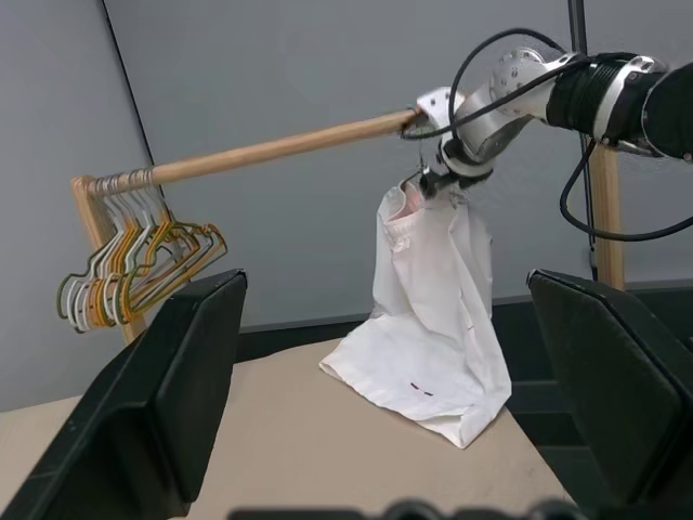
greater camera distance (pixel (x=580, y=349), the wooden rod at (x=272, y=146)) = The wooden rod at (x=272, y=146)
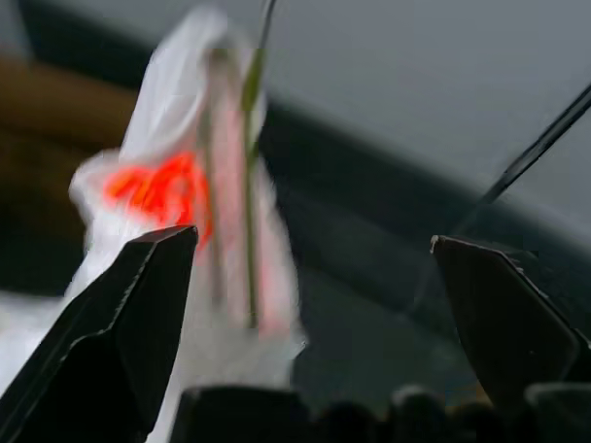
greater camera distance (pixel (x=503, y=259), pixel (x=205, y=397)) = Pixel (x=503, y=259)
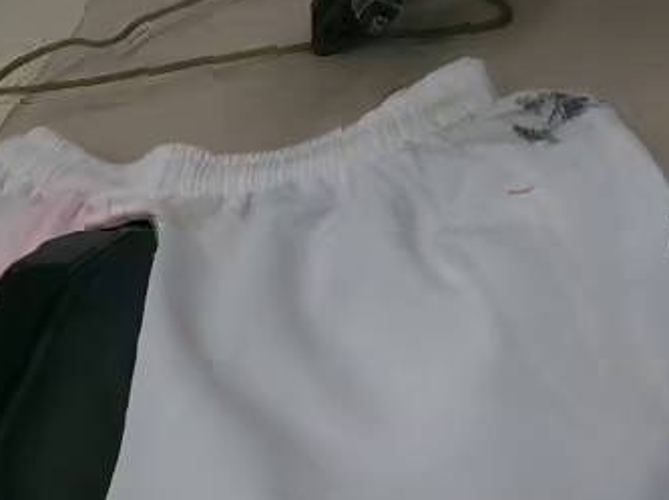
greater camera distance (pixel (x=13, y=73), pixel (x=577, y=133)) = Pixel (x=13, y=73)
